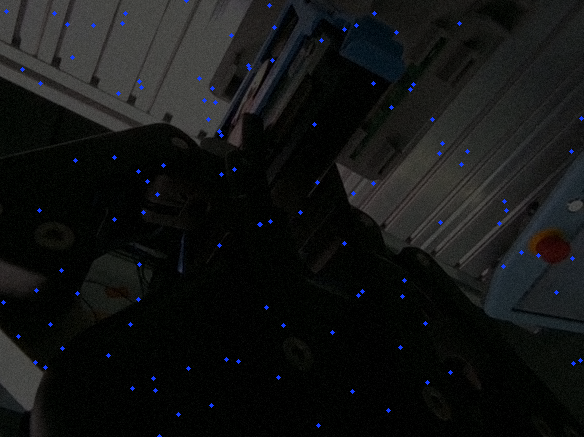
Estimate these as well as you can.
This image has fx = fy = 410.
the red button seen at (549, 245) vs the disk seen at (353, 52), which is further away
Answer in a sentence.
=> I think the red button.
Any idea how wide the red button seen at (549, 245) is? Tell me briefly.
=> 3.0 centimeters or so.
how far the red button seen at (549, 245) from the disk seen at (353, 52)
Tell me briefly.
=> Looks like 42.7 centimeters.
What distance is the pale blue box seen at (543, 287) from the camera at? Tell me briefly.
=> About 47.9 centimeters from the camera.
